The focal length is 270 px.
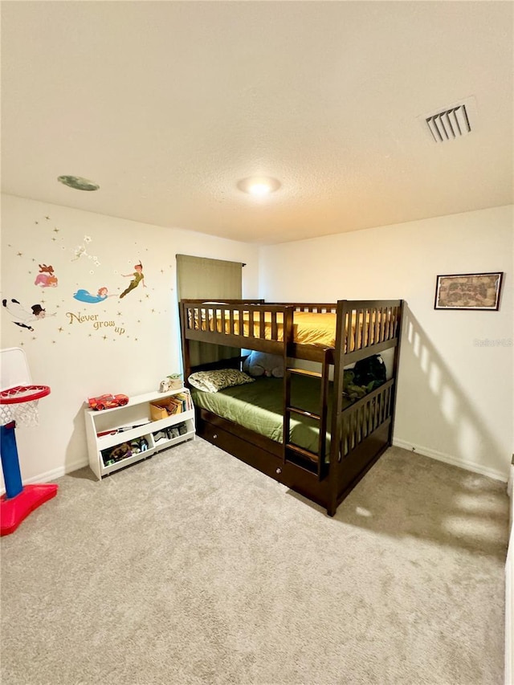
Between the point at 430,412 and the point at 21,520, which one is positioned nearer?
the point at 21,520

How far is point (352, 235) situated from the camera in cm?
312

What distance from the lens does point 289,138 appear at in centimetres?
134

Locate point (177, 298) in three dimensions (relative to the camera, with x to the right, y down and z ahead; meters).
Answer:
(-0.93, -0.51, 3.17)

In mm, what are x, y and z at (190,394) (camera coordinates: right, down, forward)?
(-771, 608, 3176)

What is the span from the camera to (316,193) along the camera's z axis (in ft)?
6.65

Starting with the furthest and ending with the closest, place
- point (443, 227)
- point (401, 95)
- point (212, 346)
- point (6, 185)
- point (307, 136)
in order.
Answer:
1. point (212, 346)
2. point (443, 227)
3. point (6, 185)
4. point (307, 136)
5. point (401, 95)

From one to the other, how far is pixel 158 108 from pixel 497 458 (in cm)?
351

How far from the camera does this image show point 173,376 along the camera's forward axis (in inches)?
126

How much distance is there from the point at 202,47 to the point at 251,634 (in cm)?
237

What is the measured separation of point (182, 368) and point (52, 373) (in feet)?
4.24

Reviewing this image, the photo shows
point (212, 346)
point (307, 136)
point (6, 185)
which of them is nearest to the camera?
point (307, 136)

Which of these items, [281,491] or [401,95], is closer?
[401,95]

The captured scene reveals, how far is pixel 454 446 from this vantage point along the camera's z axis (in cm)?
265

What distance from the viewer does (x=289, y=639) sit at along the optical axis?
1.28 m

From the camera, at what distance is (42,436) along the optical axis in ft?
7.75

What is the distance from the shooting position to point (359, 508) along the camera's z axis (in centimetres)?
210

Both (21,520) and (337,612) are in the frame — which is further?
(21,520)

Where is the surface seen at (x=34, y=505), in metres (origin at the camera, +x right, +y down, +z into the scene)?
(-1.69, 1.24, 2.08)

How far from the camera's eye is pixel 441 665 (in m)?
1.20

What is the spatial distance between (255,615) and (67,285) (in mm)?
2696

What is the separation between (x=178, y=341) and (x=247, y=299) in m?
1.25

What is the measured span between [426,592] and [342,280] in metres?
2.75
